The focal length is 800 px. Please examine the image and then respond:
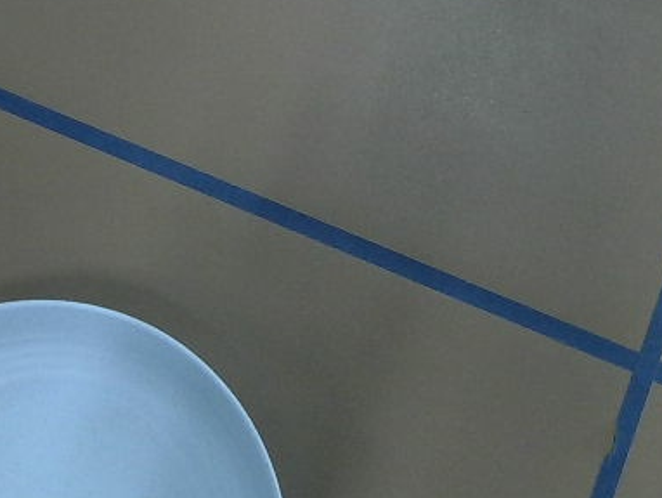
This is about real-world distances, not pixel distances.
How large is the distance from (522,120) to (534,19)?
56 mm

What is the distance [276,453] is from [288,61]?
19.6cm

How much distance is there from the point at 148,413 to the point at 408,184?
6.60 inches

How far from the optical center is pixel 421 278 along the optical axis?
398 millimetres

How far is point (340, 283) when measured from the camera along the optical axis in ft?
1.30

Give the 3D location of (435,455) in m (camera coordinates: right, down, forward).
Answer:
(0.050, 0.097, 0.387)

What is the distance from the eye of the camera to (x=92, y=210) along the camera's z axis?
40.2cm

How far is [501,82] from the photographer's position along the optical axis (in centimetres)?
41.2

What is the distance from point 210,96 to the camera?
1.347ft

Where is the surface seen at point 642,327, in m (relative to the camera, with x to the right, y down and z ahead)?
(0.152, 0.038, 0.395)

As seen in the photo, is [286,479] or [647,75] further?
[647,75]

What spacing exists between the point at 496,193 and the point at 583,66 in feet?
0.27

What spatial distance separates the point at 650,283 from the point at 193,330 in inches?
8.89

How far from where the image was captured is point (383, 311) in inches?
15.59

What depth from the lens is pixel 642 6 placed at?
16.47 inches

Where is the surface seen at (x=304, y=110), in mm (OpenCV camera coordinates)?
(-14, -72, 410)

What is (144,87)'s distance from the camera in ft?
1.35

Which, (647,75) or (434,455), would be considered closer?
(434,455)

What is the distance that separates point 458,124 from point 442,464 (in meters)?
0.17

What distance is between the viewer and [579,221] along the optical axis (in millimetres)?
402
